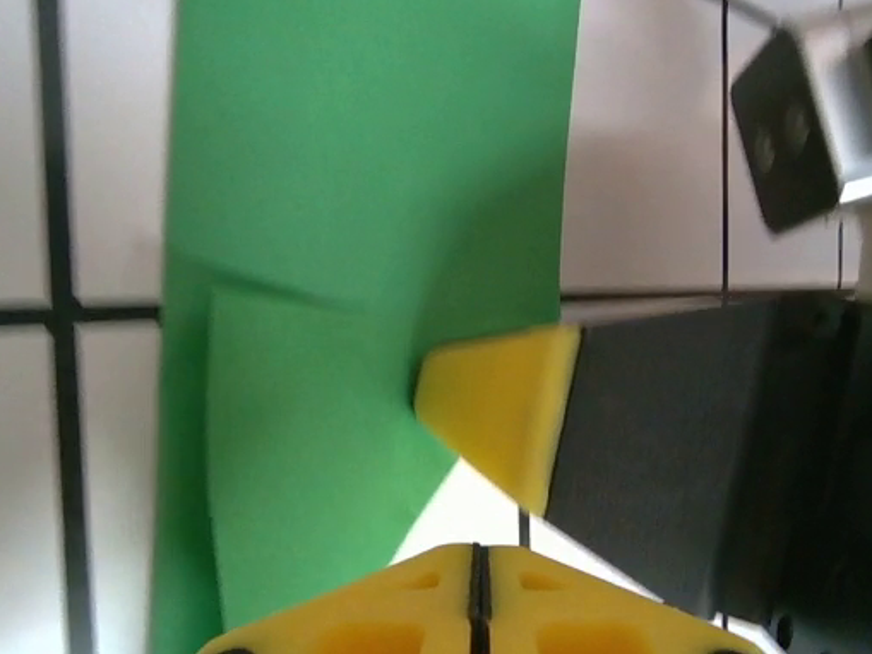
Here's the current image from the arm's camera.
end effector lateral offset to the green paper sheet at (374, 76)	left: 2.2 cm
the green paper sheet at (374, 76) distance from lens	14.0 cm
